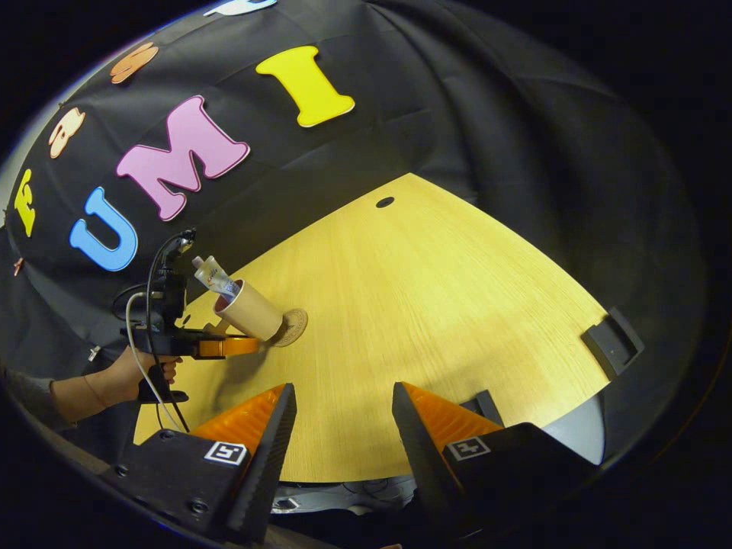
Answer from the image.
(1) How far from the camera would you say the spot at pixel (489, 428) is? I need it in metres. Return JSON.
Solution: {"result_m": 0.080}
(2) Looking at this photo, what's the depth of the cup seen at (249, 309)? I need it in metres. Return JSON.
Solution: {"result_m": 0.329}
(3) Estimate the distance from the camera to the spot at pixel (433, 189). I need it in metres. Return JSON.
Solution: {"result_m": 0.539}
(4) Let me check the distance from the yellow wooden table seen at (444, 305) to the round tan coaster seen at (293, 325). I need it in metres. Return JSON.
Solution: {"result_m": 0.255}
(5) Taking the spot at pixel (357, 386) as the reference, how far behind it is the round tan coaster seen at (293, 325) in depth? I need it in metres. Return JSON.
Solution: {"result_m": 0.141}
